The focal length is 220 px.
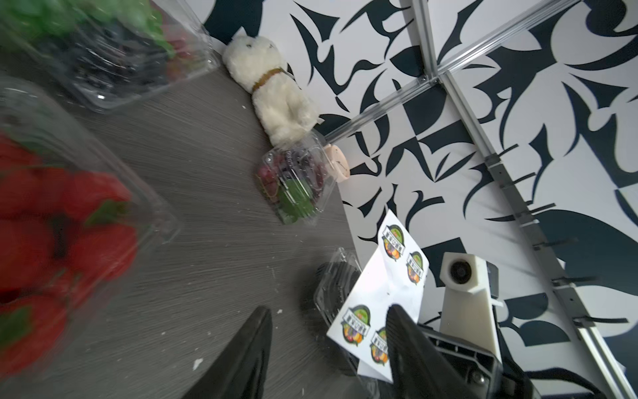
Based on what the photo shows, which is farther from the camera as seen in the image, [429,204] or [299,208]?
[429,204]

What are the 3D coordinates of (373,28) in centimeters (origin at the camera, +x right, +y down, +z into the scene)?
(12.5, -39.4, 57.1)

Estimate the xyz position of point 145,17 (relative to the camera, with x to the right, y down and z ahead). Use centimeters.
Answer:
(-21.0, -19.0, 25.9)

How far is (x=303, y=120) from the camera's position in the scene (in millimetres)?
476

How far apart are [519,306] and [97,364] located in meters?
0.78

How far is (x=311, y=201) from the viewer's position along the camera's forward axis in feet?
1.39

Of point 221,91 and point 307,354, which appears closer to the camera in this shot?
point 307,354

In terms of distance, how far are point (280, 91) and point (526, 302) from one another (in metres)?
0.75

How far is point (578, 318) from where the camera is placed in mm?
486

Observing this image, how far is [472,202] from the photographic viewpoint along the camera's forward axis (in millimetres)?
639

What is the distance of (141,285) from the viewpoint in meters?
0.23

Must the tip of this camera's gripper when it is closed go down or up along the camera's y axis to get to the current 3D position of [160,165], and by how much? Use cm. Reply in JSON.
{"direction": "up", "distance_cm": 8.3}

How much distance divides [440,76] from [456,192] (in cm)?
36.2

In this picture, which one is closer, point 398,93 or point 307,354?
point 307,354

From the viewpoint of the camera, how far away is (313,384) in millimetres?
371

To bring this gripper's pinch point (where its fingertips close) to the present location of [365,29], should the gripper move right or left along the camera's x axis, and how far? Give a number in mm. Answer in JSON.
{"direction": "right", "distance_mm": 102}

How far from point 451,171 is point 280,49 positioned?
582 mm

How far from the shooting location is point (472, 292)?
7.85 inches

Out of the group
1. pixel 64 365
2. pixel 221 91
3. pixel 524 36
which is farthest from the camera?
pixel 524 36

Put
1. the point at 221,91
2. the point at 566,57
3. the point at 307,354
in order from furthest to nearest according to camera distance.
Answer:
the point at 566,57 > the point at 221,91 > the point at 307,354

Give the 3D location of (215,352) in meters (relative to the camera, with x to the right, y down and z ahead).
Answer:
(-0.129, 0.177, 0.262)

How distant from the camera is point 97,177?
173mm

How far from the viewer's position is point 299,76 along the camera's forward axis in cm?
63.4

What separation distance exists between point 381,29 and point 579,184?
0.60m

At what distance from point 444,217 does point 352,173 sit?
1.116ft

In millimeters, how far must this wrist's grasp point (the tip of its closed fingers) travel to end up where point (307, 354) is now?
358

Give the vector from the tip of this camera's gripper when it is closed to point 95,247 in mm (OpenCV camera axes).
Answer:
(-169, -12, 68)
